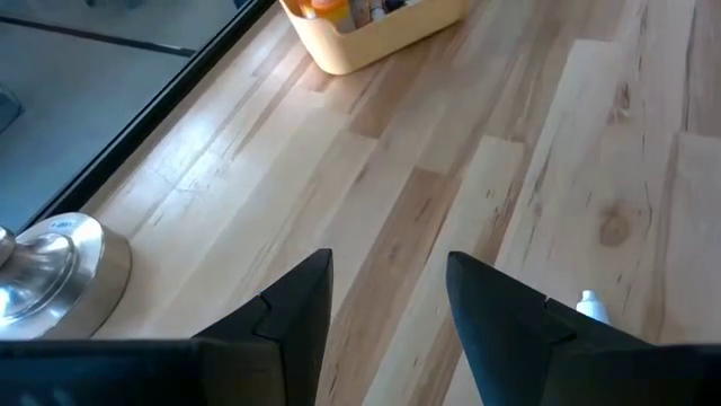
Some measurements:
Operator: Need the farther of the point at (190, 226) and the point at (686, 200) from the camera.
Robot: the point at (190, 226)
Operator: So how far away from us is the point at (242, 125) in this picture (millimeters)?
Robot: roughly 400mm
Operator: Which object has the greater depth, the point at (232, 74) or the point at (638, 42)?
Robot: the point at (232, 74)
